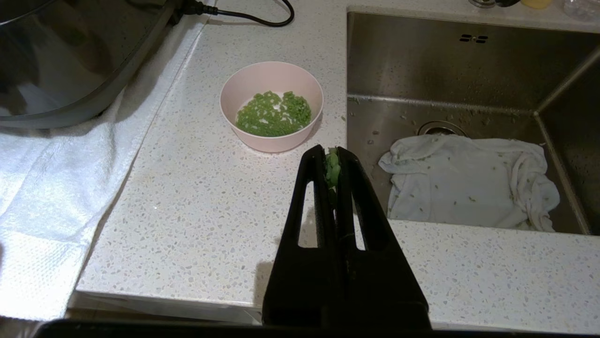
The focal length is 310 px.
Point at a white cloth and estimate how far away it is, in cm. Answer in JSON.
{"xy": [471, 182], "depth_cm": 55.5}
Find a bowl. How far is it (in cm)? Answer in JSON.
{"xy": [275, 76], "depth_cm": 38.0}
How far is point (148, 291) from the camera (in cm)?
26.8
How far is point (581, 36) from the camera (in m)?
0.525
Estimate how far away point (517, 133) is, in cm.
62.7
